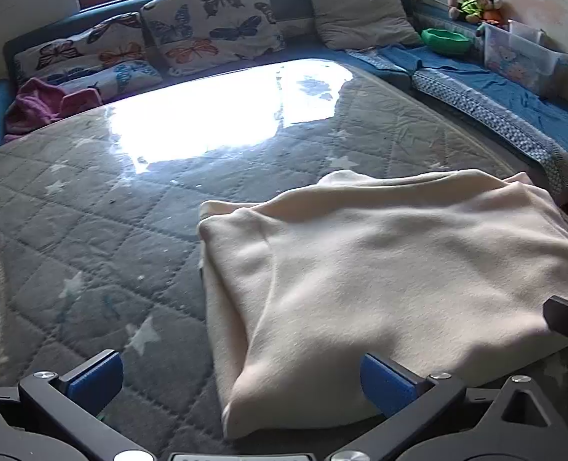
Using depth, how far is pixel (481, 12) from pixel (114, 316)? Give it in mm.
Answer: About 2245 mm.
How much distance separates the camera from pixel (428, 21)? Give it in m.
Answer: About 1.863 m.
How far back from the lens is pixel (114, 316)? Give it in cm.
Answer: About 19.5 cm.
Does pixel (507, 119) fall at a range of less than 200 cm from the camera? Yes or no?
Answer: Yes.
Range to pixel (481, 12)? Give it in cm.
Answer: About 157.9 cm.
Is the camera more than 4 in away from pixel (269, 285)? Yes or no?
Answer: Yes.
